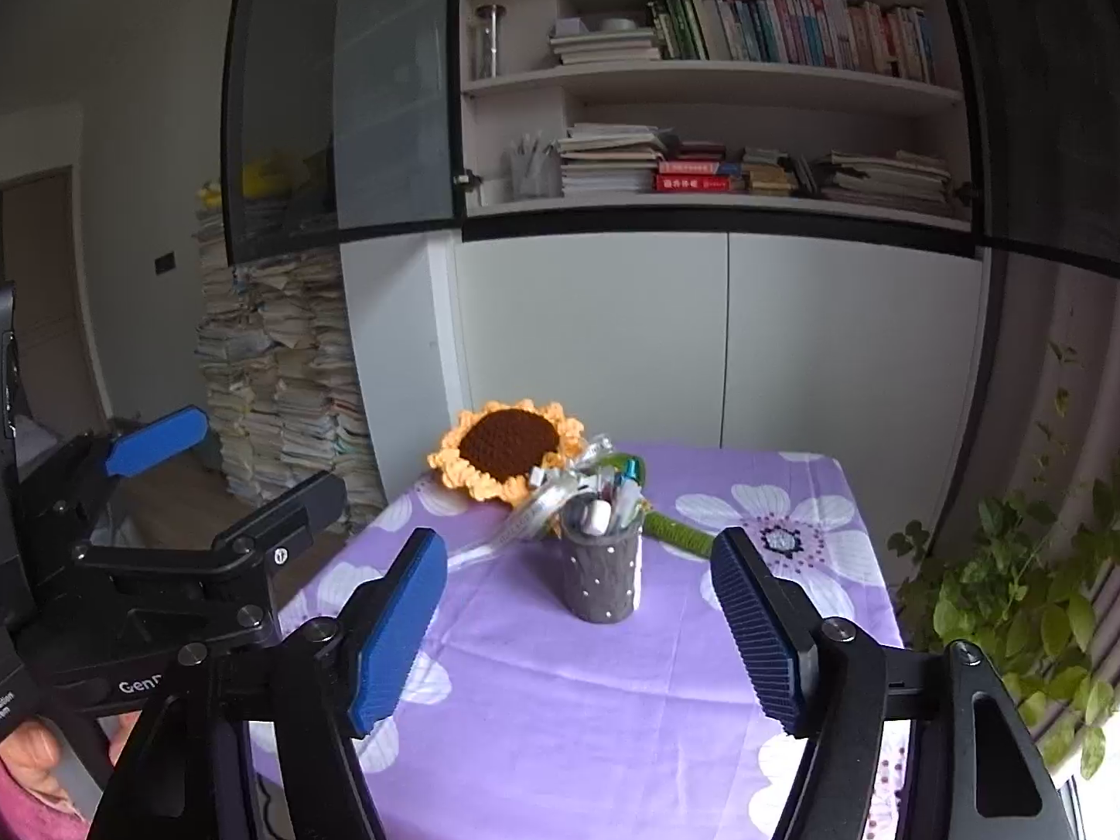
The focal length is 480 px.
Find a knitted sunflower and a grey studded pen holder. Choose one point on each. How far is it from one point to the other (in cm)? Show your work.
Knitted sunflower: at (492, 451), depth ≈ 58.3 cm
Grey studded pen holder: at (599, 565), depth ≈ 36.7 cm
Gap in the image plane ≈ 14.4 cm
Depth gap = 58.3 - 36.7 = 21.6 cm
Straight-line distance = sqrt(gap in the image plane^2 + depth gap^2) = sqrt(14.4^2 + 21.6^2) = 26.0 cm
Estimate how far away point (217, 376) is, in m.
1.291
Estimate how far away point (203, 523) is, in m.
1.314
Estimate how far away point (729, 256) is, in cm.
77.0
